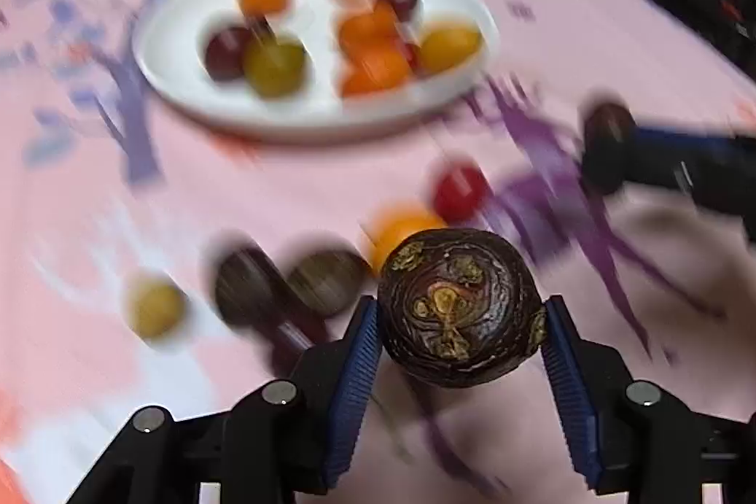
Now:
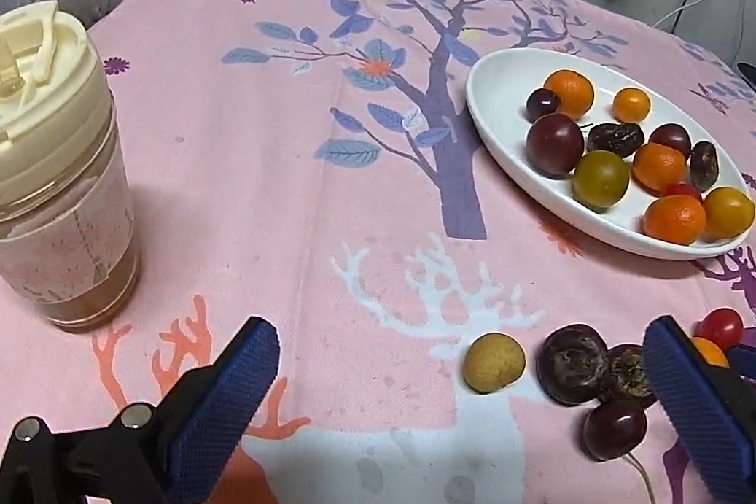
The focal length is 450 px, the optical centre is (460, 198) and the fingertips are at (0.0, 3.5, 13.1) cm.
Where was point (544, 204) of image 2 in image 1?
[208, 123]
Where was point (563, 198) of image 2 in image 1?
[236, 110]
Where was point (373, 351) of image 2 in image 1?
[64, 331]
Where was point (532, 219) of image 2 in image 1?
[210, 143]
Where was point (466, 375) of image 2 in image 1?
[138, 328]
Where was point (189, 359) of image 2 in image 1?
out of view
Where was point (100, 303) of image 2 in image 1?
out of view
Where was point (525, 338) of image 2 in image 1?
[198, 271]
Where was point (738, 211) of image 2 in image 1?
[443, 42]
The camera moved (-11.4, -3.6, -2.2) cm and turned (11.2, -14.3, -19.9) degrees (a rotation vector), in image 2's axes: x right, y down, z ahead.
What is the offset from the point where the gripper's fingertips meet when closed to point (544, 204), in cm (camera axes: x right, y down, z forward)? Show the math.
Match in image 1: (208, 123)
Lens distortion: too large to triangulate
Depth by eye: about 26.4 cm
Right of the camera = (x - centre x) * depth / focal length = (544 - 460) * 26.4 / 450 = 4.9 cm
Down from the camera = (y - centre y) * depth / focal length = (204 - 198) * 26.4 / 450 = 0.4 cm
From the fingertips = (right, down, depth) - fingertips = (4.9, 0.4, 26.4) - (0.0, 3.5, 13.1) = (4.9, -3.1, 13.3) cm
Between the fingers? no
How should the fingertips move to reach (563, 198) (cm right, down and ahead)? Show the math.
Match in image 1: (236, 110)
Lens distortion: too large to triangulate
Depth by eye: about 24.7 cm
Right of the camera = (x - centre x) * depth / focal length = (563 - 460) * 24.7 / 450 = 5.7 cm
Down from the camera = (y - centre y) * depth / focal length = (198 - 198) * 24.7 / 450 = 0.0 cm
From the fingertips = (right, down, depth) - fingertips = (5.7, 0.0, 24.7) - (0.0, 3.5, 13.1) = (5.7, -3.5, 11.6) cm
Between the fingers? no
